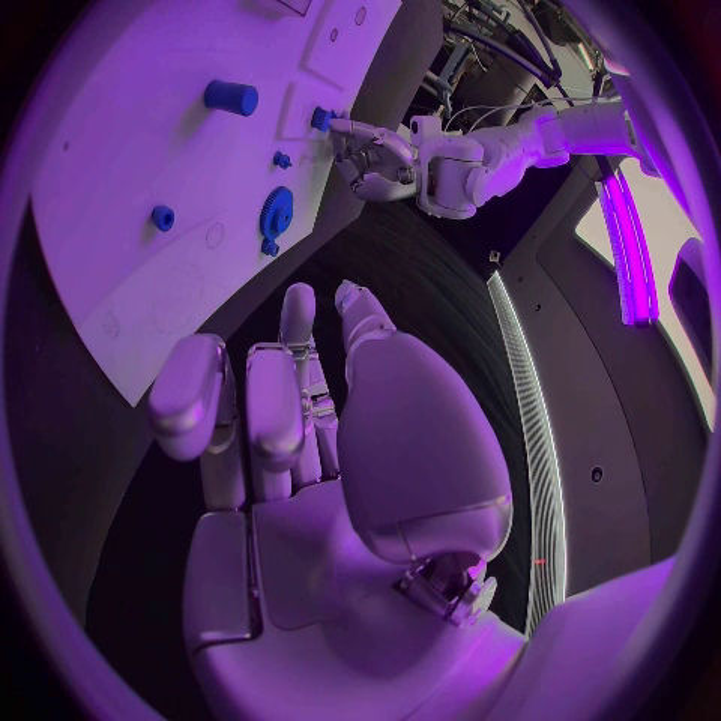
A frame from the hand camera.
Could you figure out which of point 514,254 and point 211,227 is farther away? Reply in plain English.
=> Point 514,254 is further.
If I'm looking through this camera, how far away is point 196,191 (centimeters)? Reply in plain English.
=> Around 11.2 cm.
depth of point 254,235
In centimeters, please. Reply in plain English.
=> 22.6 cm.
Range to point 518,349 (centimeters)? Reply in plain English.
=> About 148.8 cm from the camera.
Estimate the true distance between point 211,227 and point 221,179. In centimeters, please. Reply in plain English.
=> roughly 3.9 cm
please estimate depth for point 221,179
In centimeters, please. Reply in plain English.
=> 13.0 cm or so.
